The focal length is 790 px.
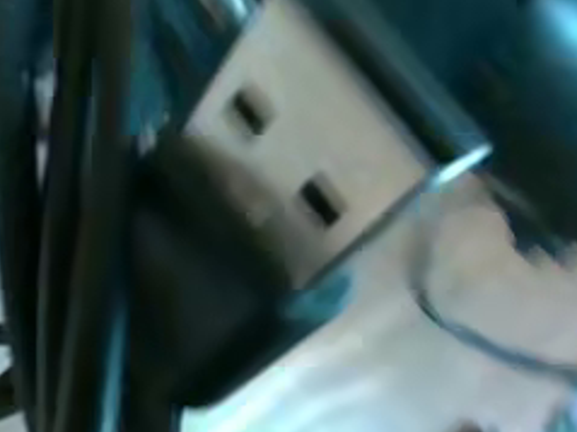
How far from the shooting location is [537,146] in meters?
0.16

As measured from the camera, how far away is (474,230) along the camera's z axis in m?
0.60

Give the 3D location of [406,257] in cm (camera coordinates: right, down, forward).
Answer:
(7.1, 2.7, 51.6)

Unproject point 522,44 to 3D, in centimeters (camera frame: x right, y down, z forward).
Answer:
(3.9, -2.9, 14.5)

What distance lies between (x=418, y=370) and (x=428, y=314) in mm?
39

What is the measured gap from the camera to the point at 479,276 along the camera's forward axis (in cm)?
59.8

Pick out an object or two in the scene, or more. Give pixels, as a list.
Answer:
- silver USB plug (327, 141)

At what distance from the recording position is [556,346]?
705 millimetres

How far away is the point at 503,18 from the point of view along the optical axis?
0.14 metres

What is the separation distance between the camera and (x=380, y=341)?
0.48 metres

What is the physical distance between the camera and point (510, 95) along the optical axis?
0.497ft

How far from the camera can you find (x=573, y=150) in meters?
0.16
